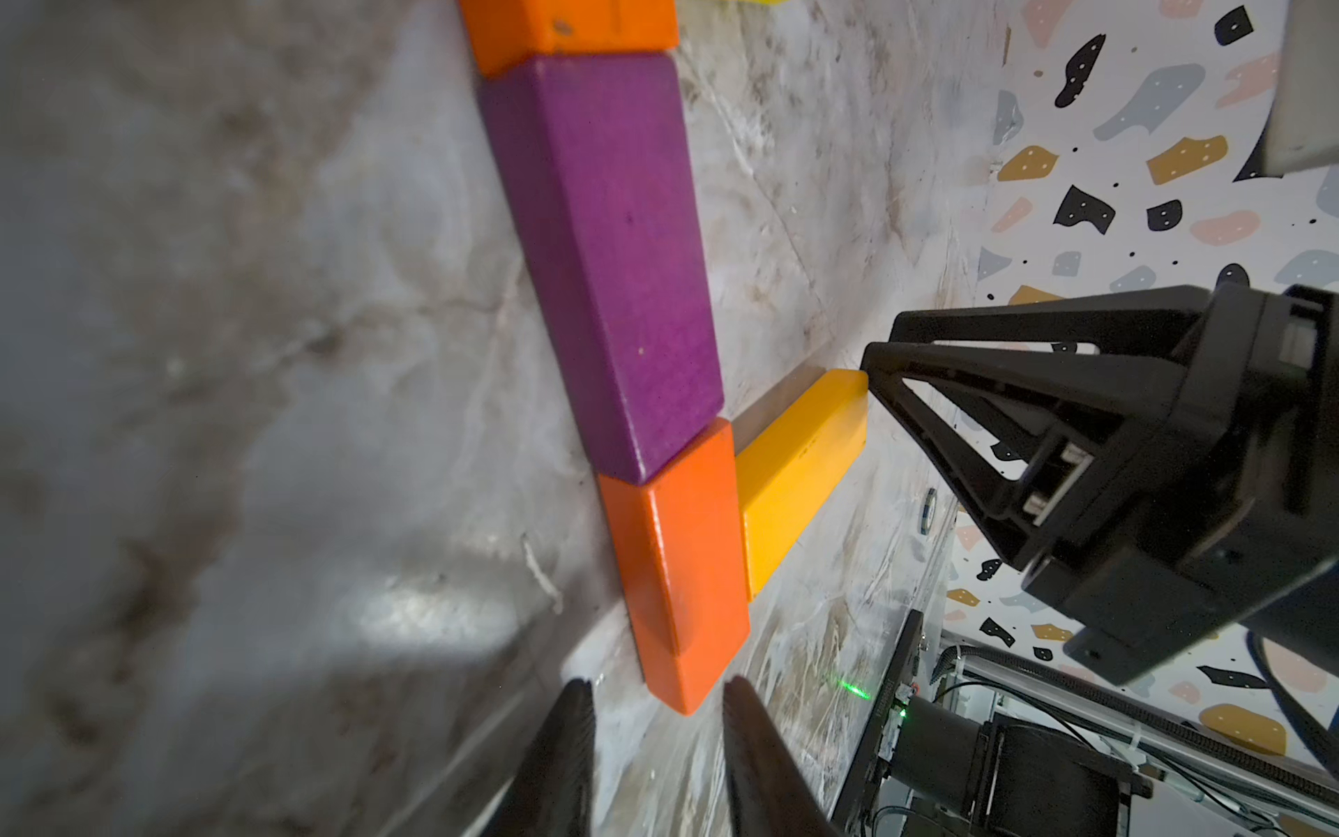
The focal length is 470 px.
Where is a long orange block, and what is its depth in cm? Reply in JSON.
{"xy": [671, 518], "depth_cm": 9.0}
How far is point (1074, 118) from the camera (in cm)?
39.0
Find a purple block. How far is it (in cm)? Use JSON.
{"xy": [583, 120], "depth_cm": 6.2}
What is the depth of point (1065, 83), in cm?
38.3
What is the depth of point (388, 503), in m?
0.06
